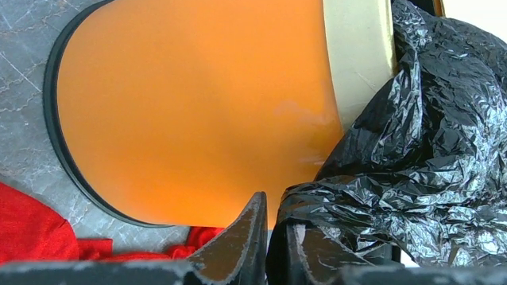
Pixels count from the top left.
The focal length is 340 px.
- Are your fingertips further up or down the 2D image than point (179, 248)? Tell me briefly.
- In the 2D image, the fingertips appear further up.
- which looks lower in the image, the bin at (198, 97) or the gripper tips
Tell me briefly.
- In the image, the gripper tips appear lower than the bin at (198, 97).
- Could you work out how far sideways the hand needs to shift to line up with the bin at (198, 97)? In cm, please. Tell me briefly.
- 4.1cm left, approximately.
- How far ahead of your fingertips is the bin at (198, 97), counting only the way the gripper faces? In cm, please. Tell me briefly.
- Looks like 6.1cm.
